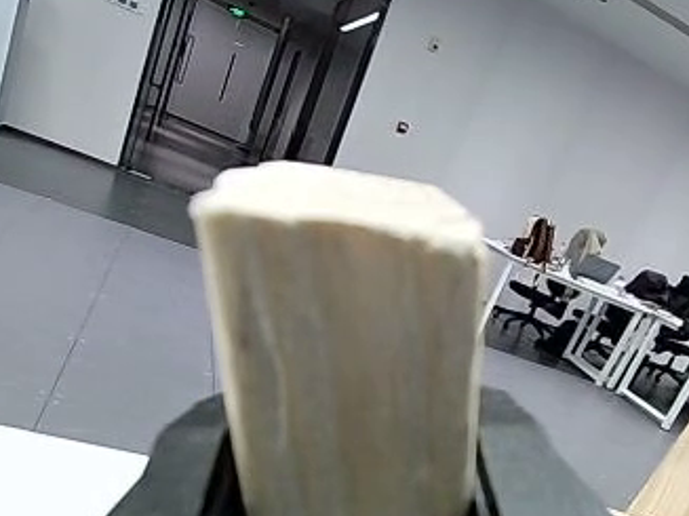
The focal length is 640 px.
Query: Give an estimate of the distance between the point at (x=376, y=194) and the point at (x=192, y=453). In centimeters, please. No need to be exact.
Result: ~3 cm
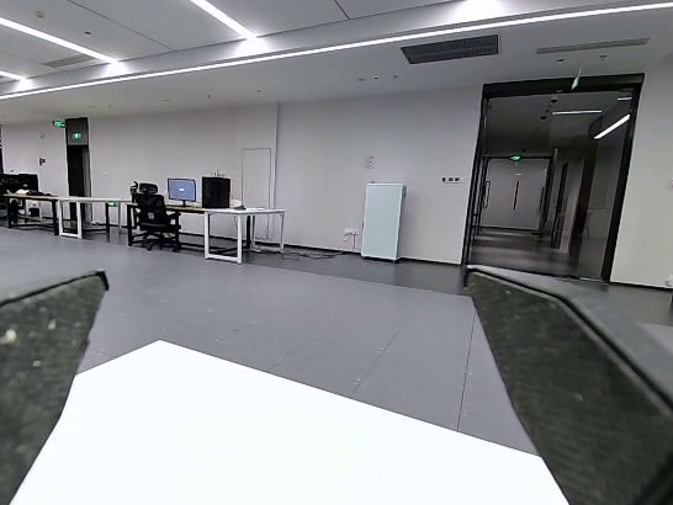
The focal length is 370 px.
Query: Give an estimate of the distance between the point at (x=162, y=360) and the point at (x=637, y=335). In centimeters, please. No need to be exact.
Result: ~57 cm
